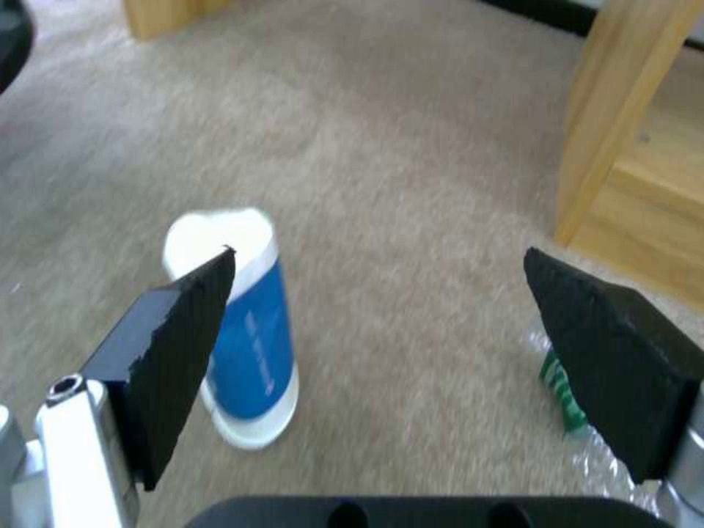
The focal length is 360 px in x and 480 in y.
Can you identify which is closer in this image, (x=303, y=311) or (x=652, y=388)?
(x=652, y=388)

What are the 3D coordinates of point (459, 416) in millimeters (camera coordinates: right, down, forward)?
(89, 97, 301)

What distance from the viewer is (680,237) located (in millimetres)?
369

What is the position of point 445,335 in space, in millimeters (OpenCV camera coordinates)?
(88, 52, 344)

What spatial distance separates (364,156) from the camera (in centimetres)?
48.8

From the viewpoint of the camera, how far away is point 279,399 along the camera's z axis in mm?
263

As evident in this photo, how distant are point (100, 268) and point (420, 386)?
12.36 inches

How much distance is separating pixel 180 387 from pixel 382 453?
0.22 m

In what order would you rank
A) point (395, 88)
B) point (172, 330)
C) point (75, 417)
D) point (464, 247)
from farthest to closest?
point (395, 88)
point (464, 247)
point (172, 330)
point (75, 417)

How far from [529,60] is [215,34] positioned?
61.9 cm

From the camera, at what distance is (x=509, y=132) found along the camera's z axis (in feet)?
1.85

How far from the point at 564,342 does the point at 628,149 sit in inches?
14.94

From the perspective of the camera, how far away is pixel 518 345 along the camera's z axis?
34.7 centimetres

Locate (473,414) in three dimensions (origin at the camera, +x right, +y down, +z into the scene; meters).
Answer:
(0.102, 0.097, 0.303)

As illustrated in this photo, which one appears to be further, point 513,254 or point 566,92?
point 566,92

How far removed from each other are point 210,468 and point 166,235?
0.20 meters

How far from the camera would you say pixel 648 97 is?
13.23 inches

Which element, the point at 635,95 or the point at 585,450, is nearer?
the point at 585,450

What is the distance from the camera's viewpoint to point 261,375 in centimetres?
24.2

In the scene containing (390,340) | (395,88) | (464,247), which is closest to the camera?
(390,340)

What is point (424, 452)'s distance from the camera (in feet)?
0.92

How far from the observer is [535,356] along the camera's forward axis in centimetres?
34.1

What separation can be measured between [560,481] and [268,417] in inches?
9.12
